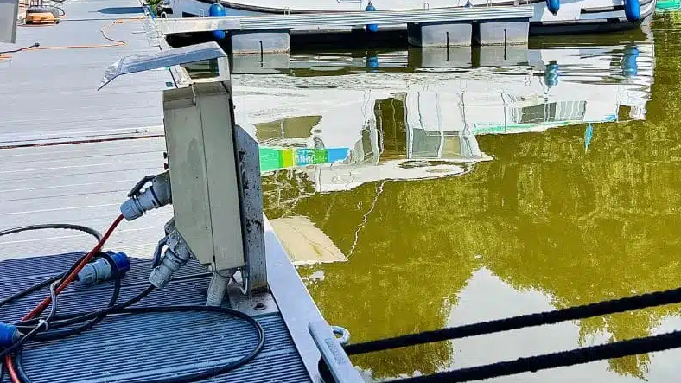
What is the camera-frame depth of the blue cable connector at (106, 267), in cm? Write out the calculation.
Opposite edges: (77, 277), (129, 259)
Real size parallel to the image plane ~ 19.7 cm
Apparent size = sqrt((129 - 77)**2 + (277 - 259)**2) = 55 px
Focal length ~ 870 px
Distance from the camera = focal length * real size / apparent size = 870 * 19.7 / 55 = 311.6 cm
